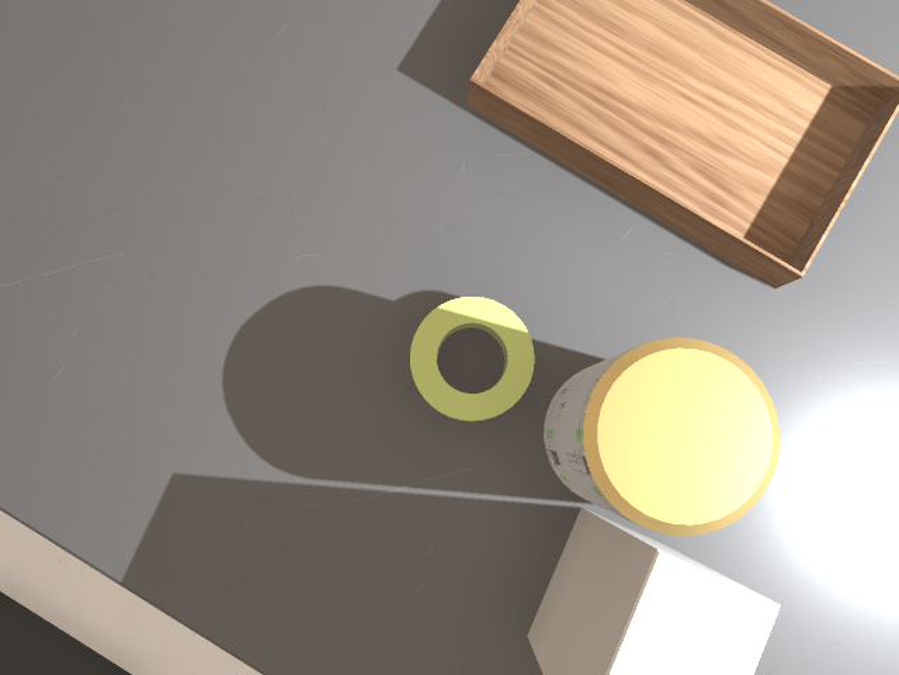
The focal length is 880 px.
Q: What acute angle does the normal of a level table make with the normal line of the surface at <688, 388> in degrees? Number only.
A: 0
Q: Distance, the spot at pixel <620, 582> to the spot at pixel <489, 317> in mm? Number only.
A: 146
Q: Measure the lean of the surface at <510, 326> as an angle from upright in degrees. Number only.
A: 90
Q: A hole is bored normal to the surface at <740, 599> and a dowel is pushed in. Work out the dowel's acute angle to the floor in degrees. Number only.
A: 89
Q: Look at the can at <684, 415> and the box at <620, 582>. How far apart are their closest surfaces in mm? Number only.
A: 4
